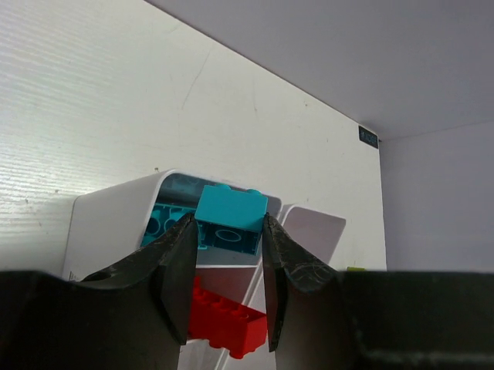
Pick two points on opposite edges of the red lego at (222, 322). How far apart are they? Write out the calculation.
Actual size ≈ 3.0 cm
Opposite edges: (210, 345), (234, 302)
Size in pixels = √((234 - 210)² + (345 - 302)²) = 49 px
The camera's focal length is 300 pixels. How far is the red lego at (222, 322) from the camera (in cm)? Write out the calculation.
Distance from the camera = focal length × actual size / size in pixels = 300 × 3.0 / 49 = 18.4 cm
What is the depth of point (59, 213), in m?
0.229
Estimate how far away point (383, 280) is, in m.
0.033
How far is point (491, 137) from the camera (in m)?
0.628
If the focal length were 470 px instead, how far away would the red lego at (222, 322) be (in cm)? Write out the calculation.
Distance from the camera = focal length × actual size / size in pixels = 470 × 3.0 / 49 = 28.8 cm
